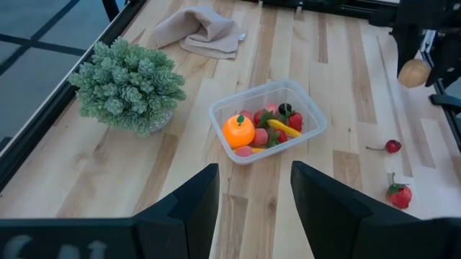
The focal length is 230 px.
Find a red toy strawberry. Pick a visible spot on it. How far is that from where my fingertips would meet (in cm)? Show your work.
Where the fingertips would meet: pixel (254, 172), depth ≈ 11.0 cm
Red toy strawberry: pixel (399, 194), depth ≈ 34.1 cm
Ahead = object depth − fingertip depth = 34.1 − 11.0 = 23.1 cm
Right of the fingertips ≈ 23.6 cm
Down from the fingertips ≈ 7.3 cm
Distance = √(ahead² + right² + down²) = √(23.1² + 23.6² + 7.3²) = 33.8 cm
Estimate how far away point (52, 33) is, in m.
1.955
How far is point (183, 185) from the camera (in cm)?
8.0
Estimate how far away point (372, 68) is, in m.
0.531
